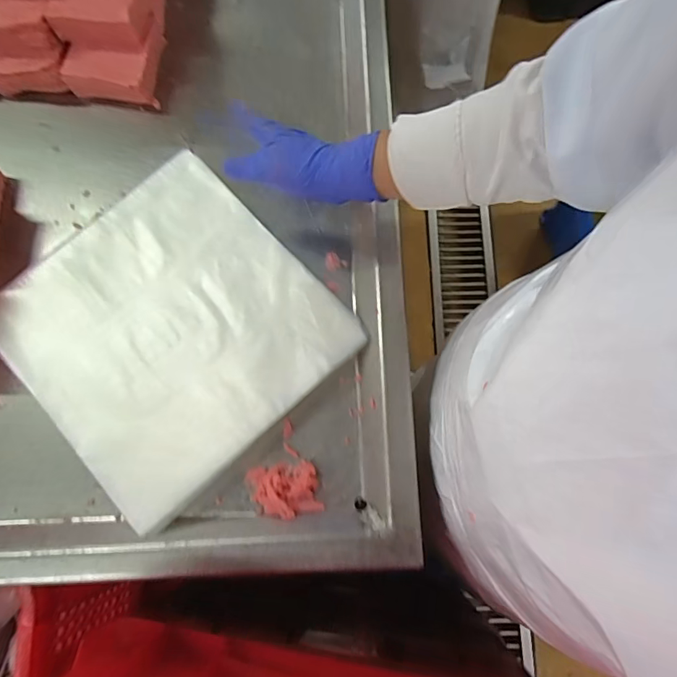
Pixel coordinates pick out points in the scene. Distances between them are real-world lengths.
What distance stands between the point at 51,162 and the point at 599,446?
24.38 inches

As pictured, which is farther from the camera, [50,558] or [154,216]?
[154,216]

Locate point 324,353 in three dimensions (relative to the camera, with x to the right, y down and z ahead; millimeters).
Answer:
(-14, 16, 440)

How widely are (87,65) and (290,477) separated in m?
0.502

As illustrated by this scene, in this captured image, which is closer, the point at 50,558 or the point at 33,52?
the point at 50,558

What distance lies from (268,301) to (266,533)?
22.6 centimetres

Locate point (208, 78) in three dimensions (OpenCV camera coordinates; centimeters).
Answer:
(-15.6, -31.0, 56.0)

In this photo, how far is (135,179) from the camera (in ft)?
1.735

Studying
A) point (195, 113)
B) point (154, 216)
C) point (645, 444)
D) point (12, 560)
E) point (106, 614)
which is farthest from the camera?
point (106, 614)

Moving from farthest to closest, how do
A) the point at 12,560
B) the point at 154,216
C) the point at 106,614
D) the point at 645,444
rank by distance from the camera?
1. the point at 106,614
2. the point at 154,216
3. the point at 12,560
4. the point at 645,444

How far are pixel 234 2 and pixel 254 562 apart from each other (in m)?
0.649

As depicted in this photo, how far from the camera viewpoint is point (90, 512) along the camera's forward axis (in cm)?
42.5

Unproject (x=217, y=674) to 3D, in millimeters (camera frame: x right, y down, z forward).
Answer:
(-110, 308, 392)

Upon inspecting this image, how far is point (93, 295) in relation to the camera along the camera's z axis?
1.545 ft

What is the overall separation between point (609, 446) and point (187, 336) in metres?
0.391

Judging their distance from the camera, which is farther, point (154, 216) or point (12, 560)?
point (154, 216)

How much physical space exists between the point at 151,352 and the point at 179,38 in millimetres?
391

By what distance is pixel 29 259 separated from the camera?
50.9cm

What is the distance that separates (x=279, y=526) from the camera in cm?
40.9

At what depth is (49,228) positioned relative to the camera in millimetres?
518

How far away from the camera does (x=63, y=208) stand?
0.522 meters

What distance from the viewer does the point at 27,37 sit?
1.706 ft

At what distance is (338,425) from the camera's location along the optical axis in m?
0.440
